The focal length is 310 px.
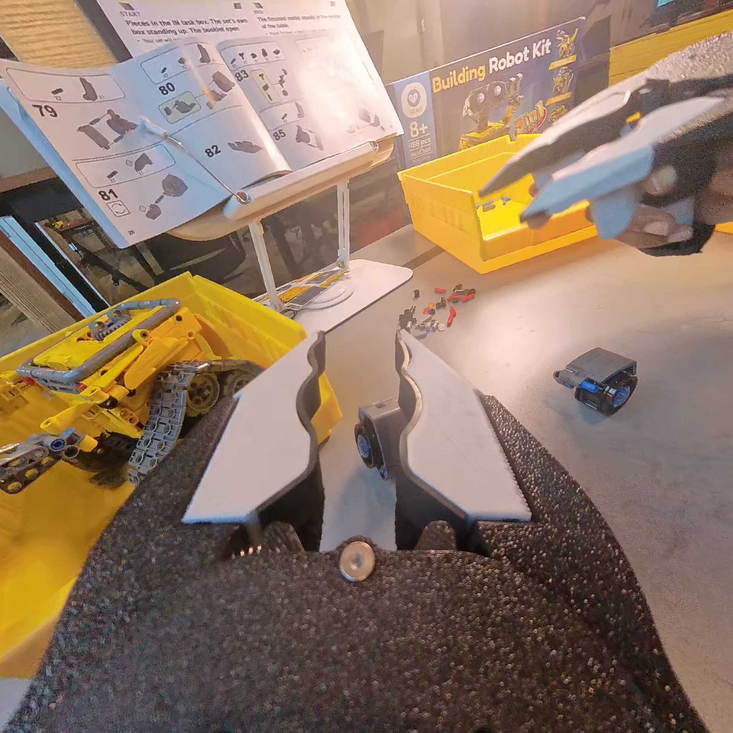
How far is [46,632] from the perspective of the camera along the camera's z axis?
5.78 inches

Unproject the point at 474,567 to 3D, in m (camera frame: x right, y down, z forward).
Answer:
(0.018, 0.034, 0.051)

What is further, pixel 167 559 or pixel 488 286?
pixel 488 286

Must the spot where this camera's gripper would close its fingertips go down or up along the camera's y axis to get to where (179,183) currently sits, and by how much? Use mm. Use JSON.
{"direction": "up", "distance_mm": 148}

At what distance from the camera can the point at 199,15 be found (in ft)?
0.956

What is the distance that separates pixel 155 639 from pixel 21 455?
18.6cm

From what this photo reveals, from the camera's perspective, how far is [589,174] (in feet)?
0.562

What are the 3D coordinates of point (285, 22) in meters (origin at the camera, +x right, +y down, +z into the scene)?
(-0.089, -0.378, 0.338)

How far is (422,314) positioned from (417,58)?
1.554ft

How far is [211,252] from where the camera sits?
6.710 ft

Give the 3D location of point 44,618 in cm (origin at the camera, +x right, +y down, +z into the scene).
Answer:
(-15.4, 12.1, 14.7)

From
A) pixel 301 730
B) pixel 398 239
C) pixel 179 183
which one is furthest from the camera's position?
pixel 398 239

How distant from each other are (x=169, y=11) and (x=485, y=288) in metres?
0.405

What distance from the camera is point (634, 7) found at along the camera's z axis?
2.564 ft

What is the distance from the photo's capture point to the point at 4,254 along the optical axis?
164.1 centimetres

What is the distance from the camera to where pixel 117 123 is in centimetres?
25.2

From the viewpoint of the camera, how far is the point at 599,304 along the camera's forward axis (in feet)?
0.976

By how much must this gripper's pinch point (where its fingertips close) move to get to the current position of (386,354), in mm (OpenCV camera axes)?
(21, 2, 170)

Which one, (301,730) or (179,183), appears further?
(179,183)

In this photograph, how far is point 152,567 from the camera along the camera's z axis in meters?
0.054

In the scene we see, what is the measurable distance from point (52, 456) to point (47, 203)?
60.54 inches

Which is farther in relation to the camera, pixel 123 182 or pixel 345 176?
pixel 345 176

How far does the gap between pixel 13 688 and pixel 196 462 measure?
0.809ft

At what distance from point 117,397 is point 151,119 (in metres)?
0.243

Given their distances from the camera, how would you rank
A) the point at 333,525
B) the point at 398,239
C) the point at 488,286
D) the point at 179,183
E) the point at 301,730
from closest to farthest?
the point at 301,730, the point at 333,525, the point at 179,183, the point at 488,286, the point at 398,239

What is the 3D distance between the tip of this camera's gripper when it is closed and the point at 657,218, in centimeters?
21.5

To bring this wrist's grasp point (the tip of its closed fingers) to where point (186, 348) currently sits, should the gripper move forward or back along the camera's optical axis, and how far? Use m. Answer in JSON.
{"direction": "forward", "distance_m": 0.107}
